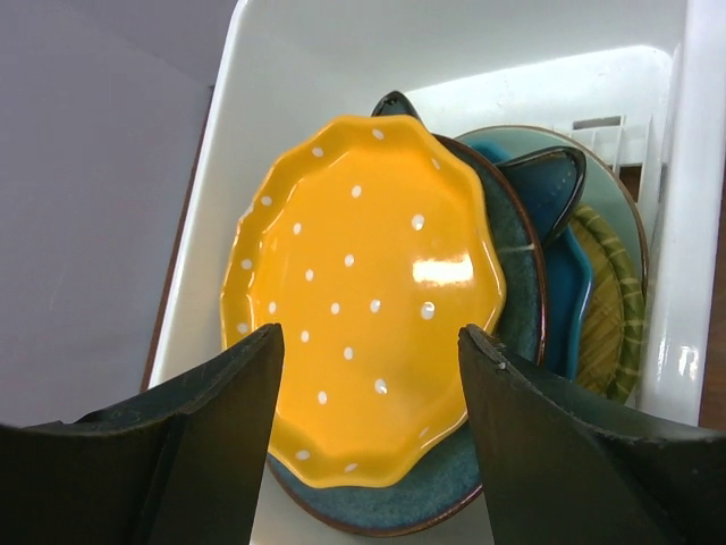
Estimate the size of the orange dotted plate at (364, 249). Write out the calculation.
Actual size ~ 18.3 cm
Edges: (363, 118), (363, 485)
Size in the image = 485 - 118 = 367 px
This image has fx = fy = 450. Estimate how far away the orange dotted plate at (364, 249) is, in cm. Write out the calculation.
Distance = focal length * actual size / size in the image = 450 * 18.3 / 367 = 22.4 cm
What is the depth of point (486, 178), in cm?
20.4
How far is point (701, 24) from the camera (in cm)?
13.3
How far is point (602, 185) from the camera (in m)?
0.248
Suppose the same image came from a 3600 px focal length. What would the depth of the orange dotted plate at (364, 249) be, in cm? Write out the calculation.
Distance = focal length * actual size / size in the image = 3600 * 18.3 / 367 = 179.5 cm
